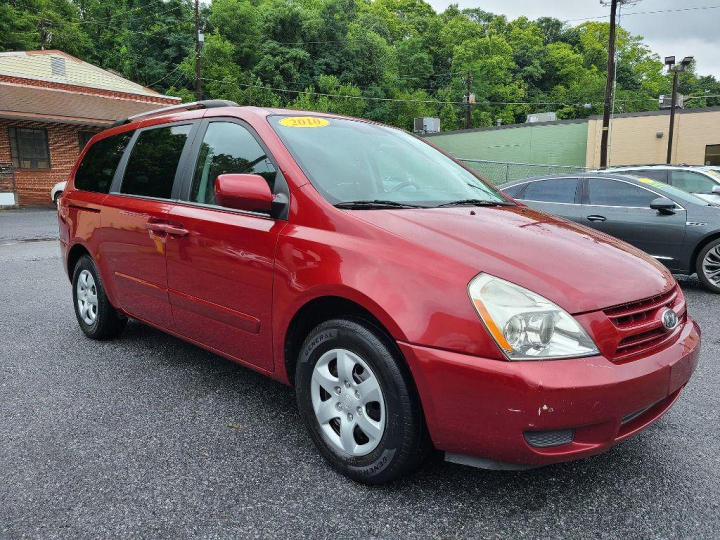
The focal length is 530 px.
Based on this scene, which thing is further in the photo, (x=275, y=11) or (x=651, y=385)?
(x=275, y=11)

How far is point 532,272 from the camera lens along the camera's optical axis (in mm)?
2070

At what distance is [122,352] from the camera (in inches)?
162

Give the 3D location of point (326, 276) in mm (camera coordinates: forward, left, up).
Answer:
(2320, 146, -29)

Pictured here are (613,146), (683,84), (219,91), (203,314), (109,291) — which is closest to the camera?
(203,314)

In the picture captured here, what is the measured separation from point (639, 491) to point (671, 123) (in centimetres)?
3174

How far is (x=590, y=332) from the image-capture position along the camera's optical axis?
1.95 meters

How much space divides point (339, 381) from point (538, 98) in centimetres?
7150

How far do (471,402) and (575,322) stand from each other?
18.8 inches

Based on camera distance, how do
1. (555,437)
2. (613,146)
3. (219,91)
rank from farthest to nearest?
1. (219,91)
2. (613,146)
3. (555,437)

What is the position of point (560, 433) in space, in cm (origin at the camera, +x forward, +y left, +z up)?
(193, -72, -59)

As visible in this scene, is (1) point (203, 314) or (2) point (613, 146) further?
(2) point (613, 146)

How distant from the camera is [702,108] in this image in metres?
29.7

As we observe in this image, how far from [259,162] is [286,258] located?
633 mm

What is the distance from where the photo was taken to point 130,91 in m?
26.3

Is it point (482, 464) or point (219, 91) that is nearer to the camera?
point (482, 464)

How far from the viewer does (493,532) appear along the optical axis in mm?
2020

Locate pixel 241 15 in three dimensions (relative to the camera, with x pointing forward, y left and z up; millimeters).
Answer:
(54750, 12154, 26023)

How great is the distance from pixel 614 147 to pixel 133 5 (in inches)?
1934

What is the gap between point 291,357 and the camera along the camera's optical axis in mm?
2631

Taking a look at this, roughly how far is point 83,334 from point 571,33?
85.5 m

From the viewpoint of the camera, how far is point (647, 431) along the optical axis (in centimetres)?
281

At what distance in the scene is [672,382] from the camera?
2.15 meters
